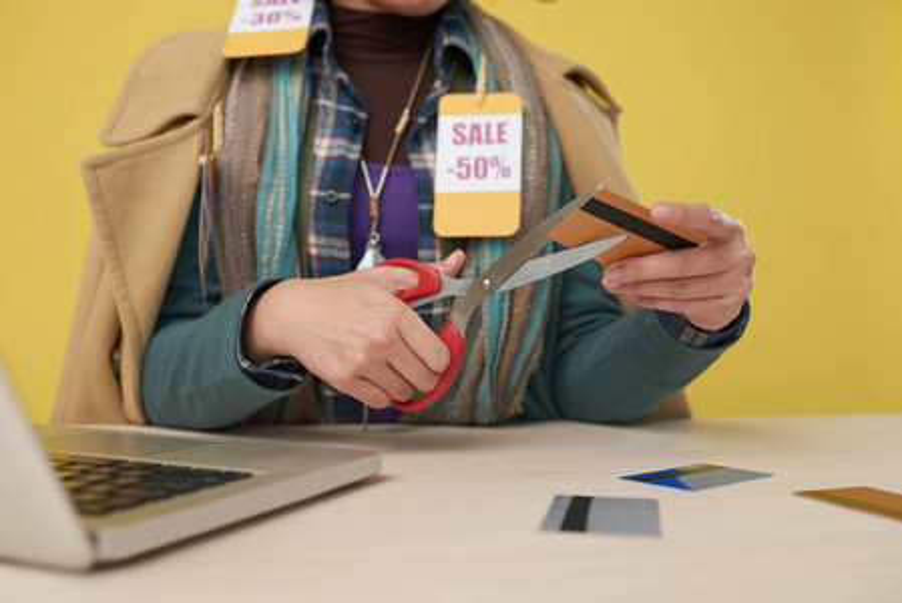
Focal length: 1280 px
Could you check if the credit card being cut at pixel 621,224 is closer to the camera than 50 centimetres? no
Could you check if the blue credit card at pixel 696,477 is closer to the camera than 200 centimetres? yes
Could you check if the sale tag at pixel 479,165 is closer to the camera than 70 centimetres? no
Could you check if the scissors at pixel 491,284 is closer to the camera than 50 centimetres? no
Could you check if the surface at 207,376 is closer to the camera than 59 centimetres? no
